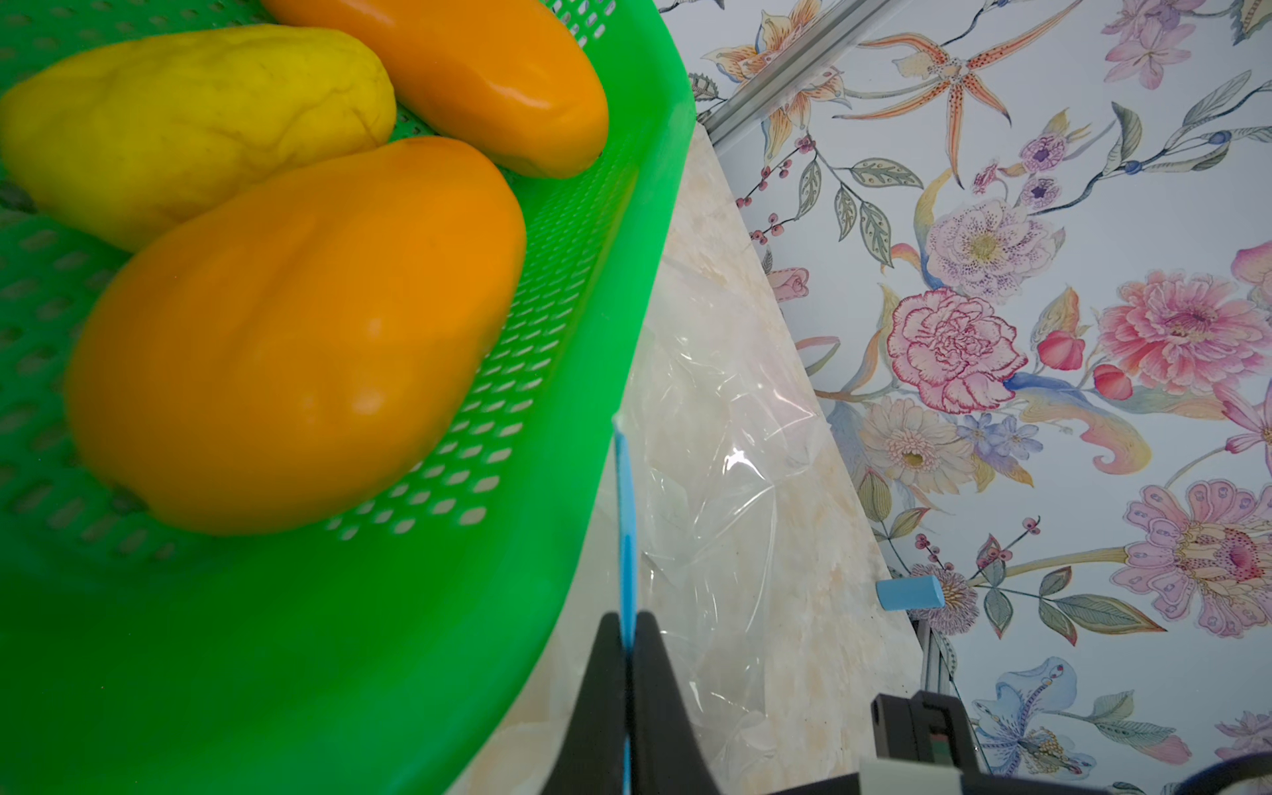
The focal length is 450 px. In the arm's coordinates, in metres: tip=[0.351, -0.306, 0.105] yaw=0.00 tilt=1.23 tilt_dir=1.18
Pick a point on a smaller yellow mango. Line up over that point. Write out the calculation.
Smaller yellow mango: pixel (148, 128)
Going straight down, the gripper lands at: (425, 663)
Gap right in the image ~ -0.114 m
Gap up in the image ~ 0.088 m
Image right, in the arm's axes = (cos(yaw), sin(yaw)) = (cos(0.00), sin(0.00)) = (1.000, 0.000)
Image up, in the arm's axes = (-sin(yaw), cos(yaw)) = (0.000, 1.000)
Move = gap right * image right + gap up * image up = -0.114 * (1.000, 0.000) + 0.088 * (0.000, 1.000) = (-0.114, 0.088) m
Goal = tip + move = (0.351, -0.306) + (-0.114, 0.088) = (0.237, -0.218) m
Length of the move = sqrt((-0.114)**2 + 0.088**2) = 0.144 m
Lined up before the move (within 0.02 m)? 0.144 >= 0.02, so no
